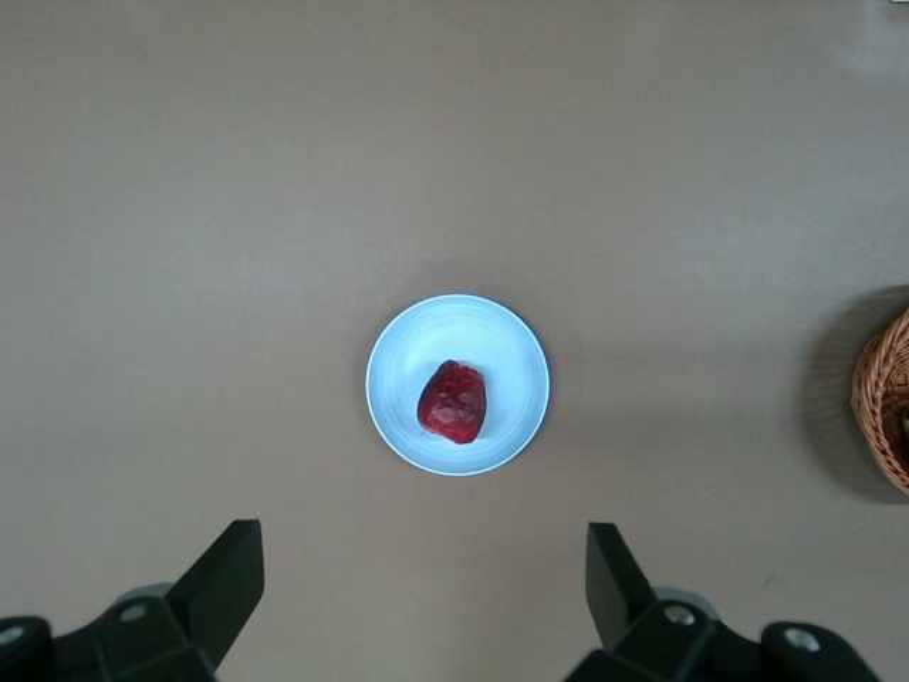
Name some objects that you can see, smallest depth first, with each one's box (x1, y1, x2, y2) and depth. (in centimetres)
- dark red fruit: [418, 359, 486, 445]; 53.8 cm
- light blue plate: [366, 294, 550, 476]; 60.9 cm

